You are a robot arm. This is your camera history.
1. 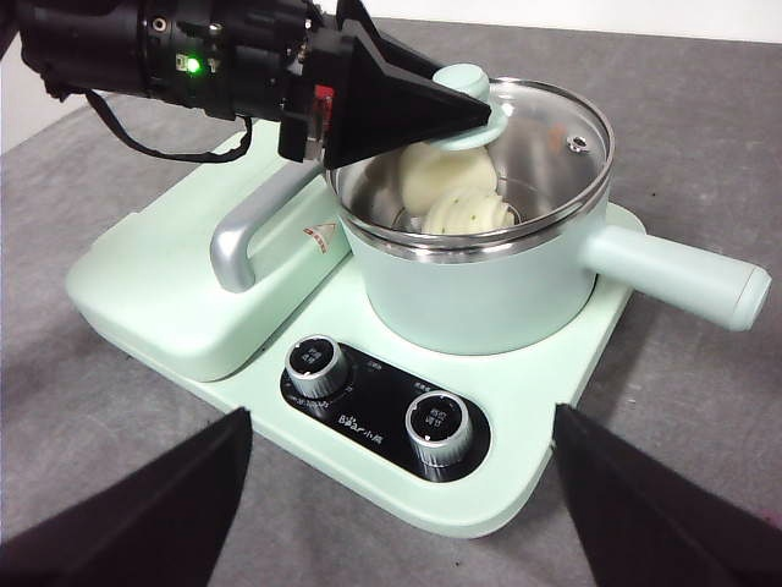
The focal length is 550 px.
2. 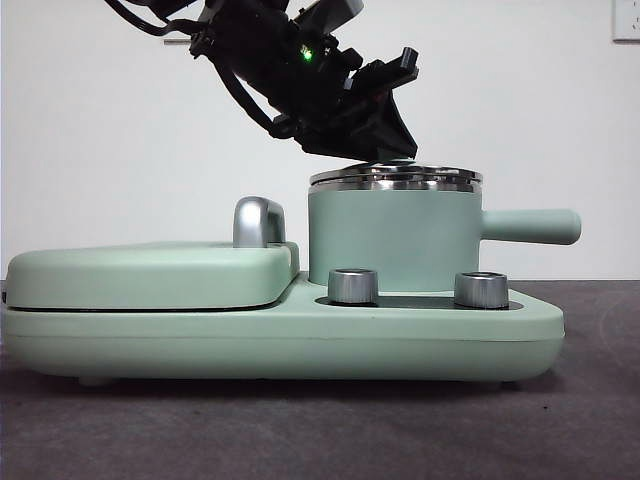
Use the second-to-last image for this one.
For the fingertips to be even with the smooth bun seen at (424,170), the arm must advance 24.6 cm.
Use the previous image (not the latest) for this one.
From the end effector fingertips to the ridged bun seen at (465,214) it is 21.2 cm.
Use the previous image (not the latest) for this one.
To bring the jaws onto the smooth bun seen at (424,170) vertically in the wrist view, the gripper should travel 1.8 cm up.
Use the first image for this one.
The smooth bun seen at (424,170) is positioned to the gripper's right.
